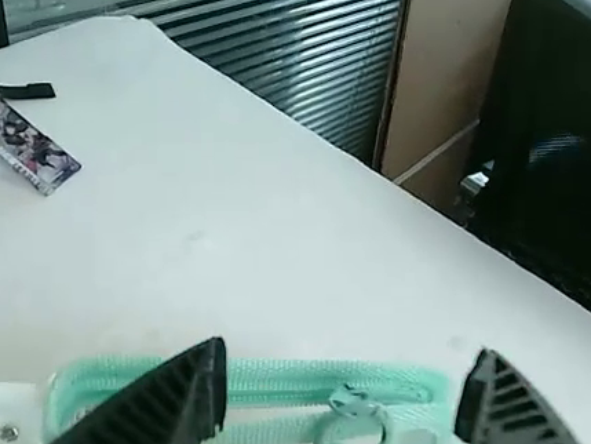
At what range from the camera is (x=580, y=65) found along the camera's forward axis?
0.57 m

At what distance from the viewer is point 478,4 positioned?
134.0 cm

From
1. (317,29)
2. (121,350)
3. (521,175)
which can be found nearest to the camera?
(121,350)

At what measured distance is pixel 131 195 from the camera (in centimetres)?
55.8

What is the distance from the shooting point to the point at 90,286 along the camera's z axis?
1.554 ft

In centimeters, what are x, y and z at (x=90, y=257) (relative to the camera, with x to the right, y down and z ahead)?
(-16.6, 2.8, 49.5)

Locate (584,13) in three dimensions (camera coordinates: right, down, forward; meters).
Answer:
(0.237, -0.170, 0.537)

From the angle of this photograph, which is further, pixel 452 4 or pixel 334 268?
pixel 452 4

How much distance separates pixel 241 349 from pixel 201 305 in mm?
51

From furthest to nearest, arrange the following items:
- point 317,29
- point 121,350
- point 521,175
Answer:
1. point 317,29
2. point 521,175
3. point 121,350

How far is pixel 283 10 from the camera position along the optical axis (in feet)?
3.45

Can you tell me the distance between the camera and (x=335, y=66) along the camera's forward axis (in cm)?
122.4

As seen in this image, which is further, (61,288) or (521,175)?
(521,175)

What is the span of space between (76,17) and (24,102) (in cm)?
22.1

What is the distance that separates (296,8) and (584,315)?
72.5 centimetres

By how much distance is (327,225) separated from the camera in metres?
0.57

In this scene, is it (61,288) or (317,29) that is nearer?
(61,288)

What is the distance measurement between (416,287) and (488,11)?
41.02 inches

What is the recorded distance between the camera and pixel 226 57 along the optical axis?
102.1 cm

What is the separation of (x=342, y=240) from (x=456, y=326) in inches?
4.85

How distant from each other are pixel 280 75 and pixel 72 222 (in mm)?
687

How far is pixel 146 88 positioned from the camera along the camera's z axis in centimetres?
68.6

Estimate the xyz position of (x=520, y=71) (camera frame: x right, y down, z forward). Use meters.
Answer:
(0.221, -0.148, 0.639)
